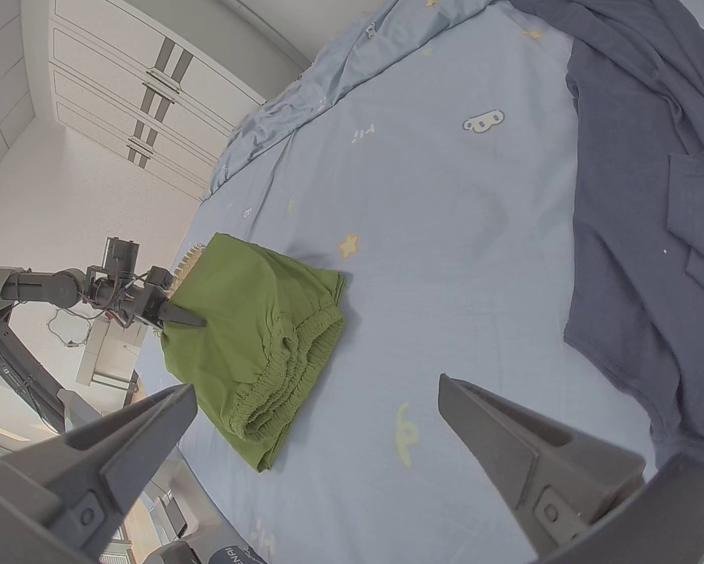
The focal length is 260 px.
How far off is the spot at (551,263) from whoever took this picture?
about 18.8 cm

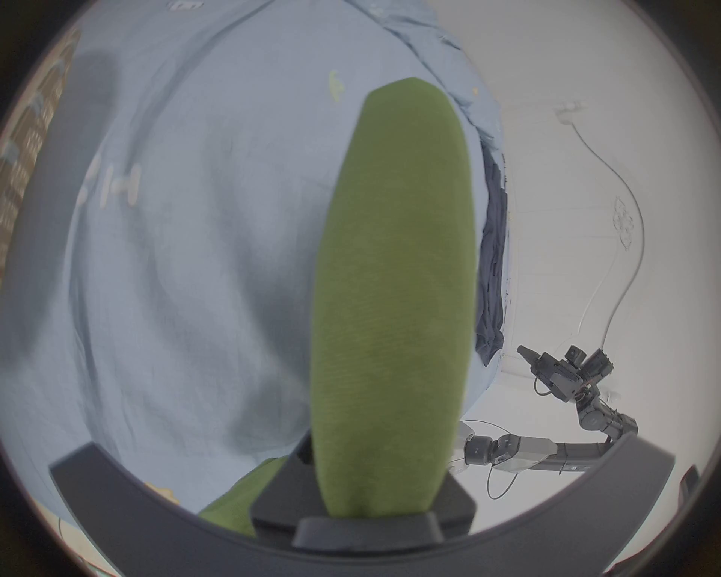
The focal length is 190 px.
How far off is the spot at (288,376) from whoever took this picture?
about 15.2 cm

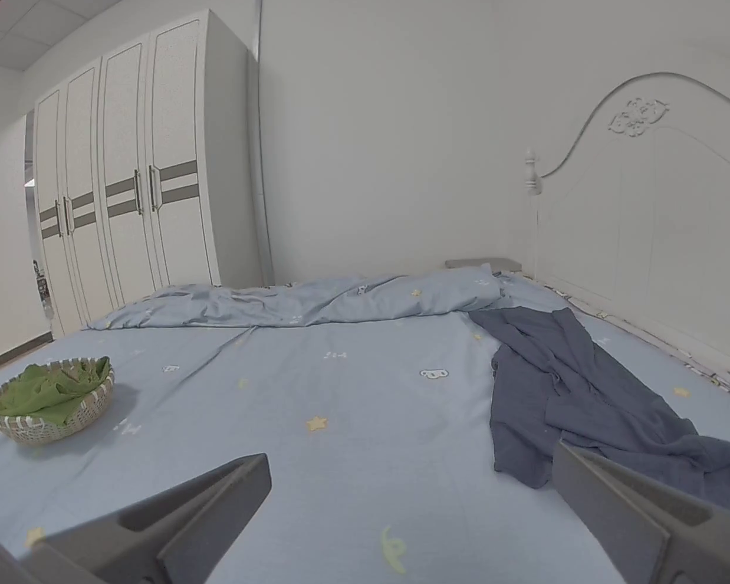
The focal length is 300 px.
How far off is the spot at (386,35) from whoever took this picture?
about 158.4 cm

